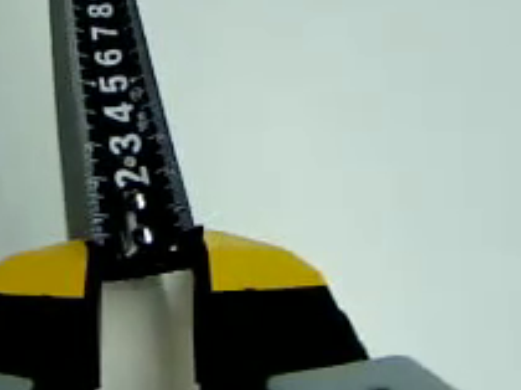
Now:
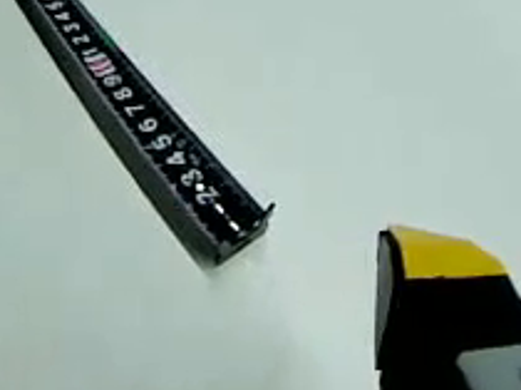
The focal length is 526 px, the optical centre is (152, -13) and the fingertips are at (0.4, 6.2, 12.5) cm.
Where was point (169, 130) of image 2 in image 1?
[131, 71]
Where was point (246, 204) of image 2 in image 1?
[177, 212]
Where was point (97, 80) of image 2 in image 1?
out of view
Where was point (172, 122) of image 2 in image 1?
[139, 62]
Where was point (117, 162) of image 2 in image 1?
[51, 95]
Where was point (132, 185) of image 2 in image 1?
[53, 130]
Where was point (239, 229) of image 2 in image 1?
[150, 242]
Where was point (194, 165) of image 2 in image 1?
[138, 128]
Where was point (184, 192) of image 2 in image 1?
[103, 160]
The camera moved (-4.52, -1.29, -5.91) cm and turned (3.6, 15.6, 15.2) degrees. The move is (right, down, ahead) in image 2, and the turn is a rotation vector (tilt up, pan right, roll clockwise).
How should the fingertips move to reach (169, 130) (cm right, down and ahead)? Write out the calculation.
In image 1: (131, 71)
Lens distortion: small
Without the rotation = (131, 71) rotated by (-3.6, -15.6, -15.2) degrees = (12, 132)
Disparity in x = 12 - 169 = -157 px
Pixels from centre = 12 - 152 = -140 px
Depth = (focal length × move right - pixels from centre × move ahead) / disparity = (526 × (-4.52) - (-140) × (-5.91)) / (-157) = (-2377.52 - 827.4) / (-157) = -3204.92 / (-157) = 20.4 cm
Right of the camera ≈ 0.7 cm
Down from the camera ≈ 5.7 cm
From the fingertips = (right, down, depth) - fingertips = (0.7, 5.7, 20.4) - (0.4, 6.2, 12.5) = (0.3, -0.5, 7.9) cm
Would closing now pinch that exact spot? no
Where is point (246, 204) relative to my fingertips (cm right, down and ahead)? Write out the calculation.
In image 1: (177, 212)
Lens distortion: large, but it has little effect on this depth
Without the rotation = (177, 212) rotated by (-3.6, -15.6, -15.2) degrees = (98, 258)
Disparity in x = 98 - 246 = -148 px
Pixels from centre = 98 - 152 = -54 px
Depth = (focal length × move right - pixels from centre × move ahead) / disparity = (526 × (-4.52) - (-54) × (-5.91)) / (-148) = (-2377.52 - 319.14) / (-148) = -2696.66 / (-148) = 18.2 cm
Right of the camera ≈ 3.5 cm
Down from the camera ≈ 8.1 cm
From the fingertips = (right, down, depth) - fingertips = (3.5, 8.1, 18.2) - (0.4, 6.2, 12.5) = (3.1, 1.9, 5.7) cm
Would closing now pinch that exact spot? no
